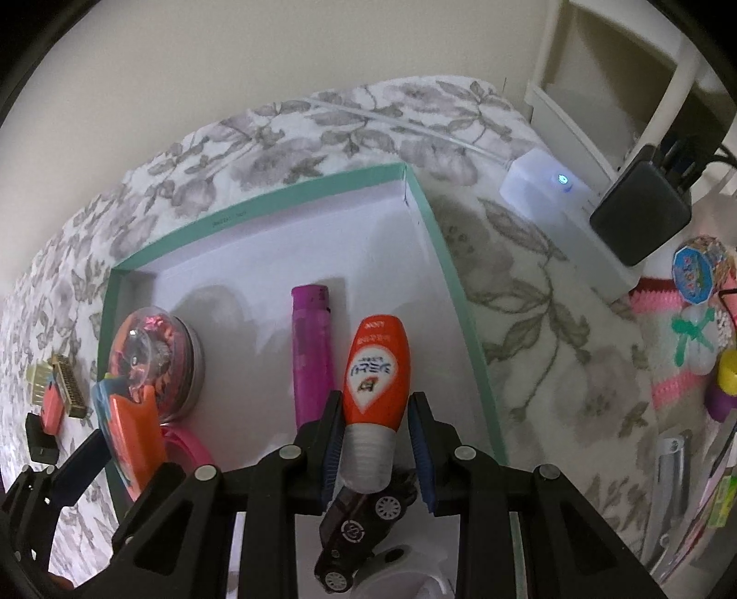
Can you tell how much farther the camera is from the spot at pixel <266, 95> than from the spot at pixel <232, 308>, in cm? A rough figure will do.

8 cm

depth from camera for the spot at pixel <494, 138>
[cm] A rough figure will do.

19 cm

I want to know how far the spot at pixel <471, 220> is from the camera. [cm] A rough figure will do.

16 cm

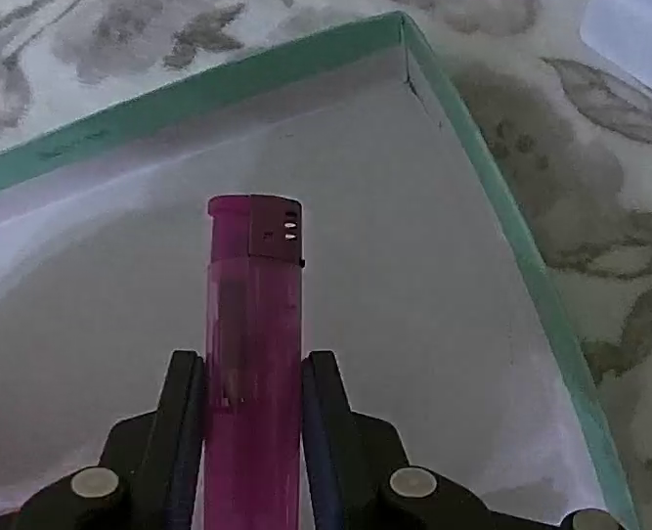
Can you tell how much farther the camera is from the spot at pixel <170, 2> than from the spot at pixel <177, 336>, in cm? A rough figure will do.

6 cm

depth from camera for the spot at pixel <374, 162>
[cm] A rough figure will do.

18 cm

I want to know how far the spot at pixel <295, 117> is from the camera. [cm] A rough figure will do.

19 cm

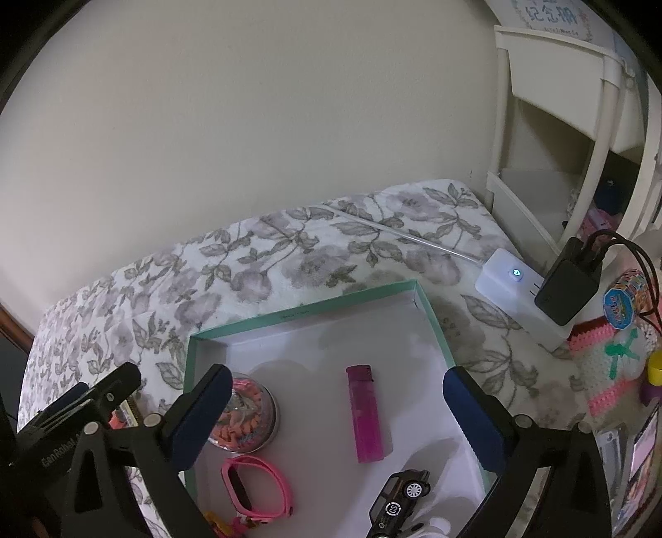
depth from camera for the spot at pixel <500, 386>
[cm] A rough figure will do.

17 cm

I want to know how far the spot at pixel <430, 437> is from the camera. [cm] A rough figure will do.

16 cm

